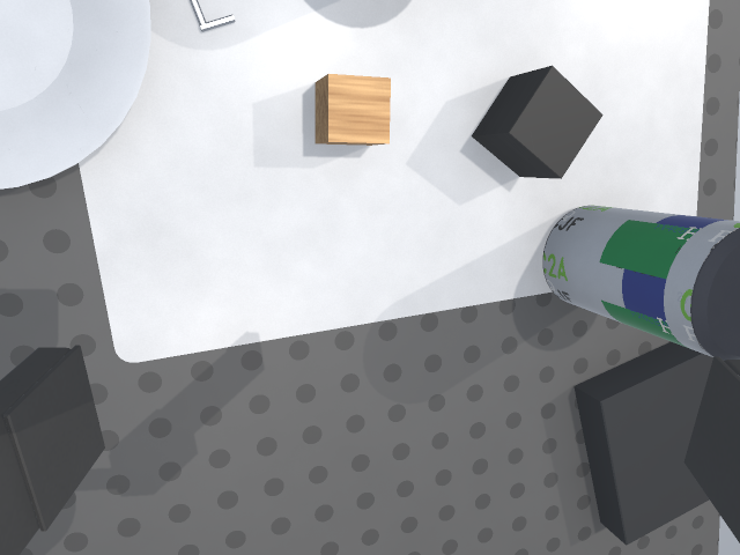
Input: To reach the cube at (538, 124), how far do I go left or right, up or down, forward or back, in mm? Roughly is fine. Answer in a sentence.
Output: Getting the fingertips onto the cube at (538, 124) requires moving 77 millimetres right, 17 millimetres up and 224 millimetres forward.
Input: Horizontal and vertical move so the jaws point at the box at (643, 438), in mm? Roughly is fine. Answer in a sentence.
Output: In the plane at right angles to the fingers, the tool must move to align with the box at (643, 438) by 175 millimetres right and 193 millimetres down.
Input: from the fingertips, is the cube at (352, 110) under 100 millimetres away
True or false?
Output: False
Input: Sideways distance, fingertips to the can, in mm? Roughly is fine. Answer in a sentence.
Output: Measured sideways from the fingers, the position of the can is 128 millimetres right.
